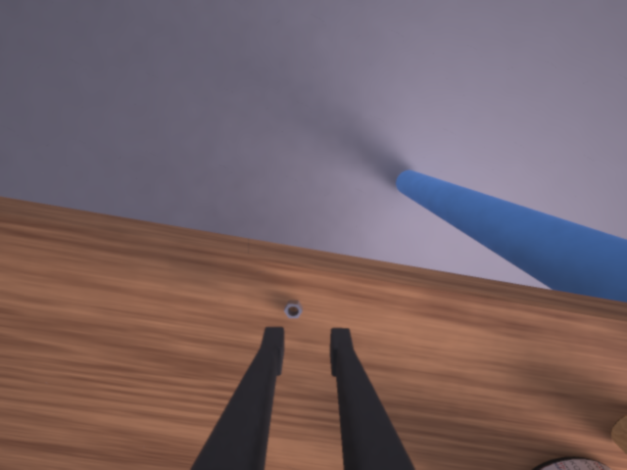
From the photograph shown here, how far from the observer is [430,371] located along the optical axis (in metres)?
0.194

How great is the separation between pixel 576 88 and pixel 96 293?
1389mm

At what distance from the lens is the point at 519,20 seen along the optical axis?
92.1 cm

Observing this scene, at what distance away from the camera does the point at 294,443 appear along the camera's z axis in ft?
0.708

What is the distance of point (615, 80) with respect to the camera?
968 millimetres

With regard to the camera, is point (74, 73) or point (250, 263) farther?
point (74, 73)

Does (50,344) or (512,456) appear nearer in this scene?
(50,344)

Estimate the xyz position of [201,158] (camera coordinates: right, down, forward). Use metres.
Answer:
(-0.409, -0.280, 1.068)

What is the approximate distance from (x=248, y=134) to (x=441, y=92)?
67.6 cm

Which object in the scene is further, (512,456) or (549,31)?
(549,31)

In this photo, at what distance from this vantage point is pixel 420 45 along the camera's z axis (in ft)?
3.107

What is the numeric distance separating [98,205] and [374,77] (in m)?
1.121

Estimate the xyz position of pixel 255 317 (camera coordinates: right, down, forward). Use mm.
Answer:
(-36, 52, 184)

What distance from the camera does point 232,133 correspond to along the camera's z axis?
1.040 metres

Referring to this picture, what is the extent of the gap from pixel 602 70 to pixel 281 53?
1050 mm

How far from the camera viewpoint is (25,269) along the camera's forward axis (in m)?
0.176

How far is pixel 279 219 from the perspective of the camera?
1.135m
